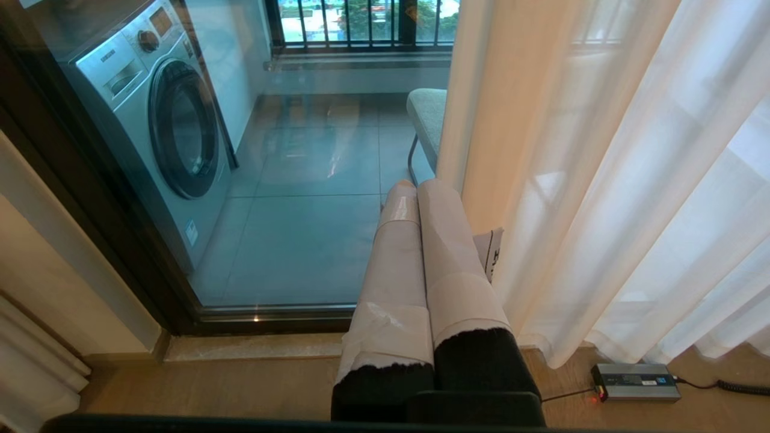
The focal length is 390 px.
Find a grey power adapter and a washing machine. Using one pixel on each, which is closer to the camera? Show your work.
Grey power adapter: pixel (636, 382), depth ≈ 118.4 cm
Washing machine: pixel (162, 125), depth ≈ 79.0 cm
Comparison: 79.0 < 118.4
Closer to the camera: washing machine
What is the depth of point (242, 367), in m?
1.238
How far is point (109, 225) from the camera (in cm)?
92.1
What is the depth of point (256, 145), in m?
0.825
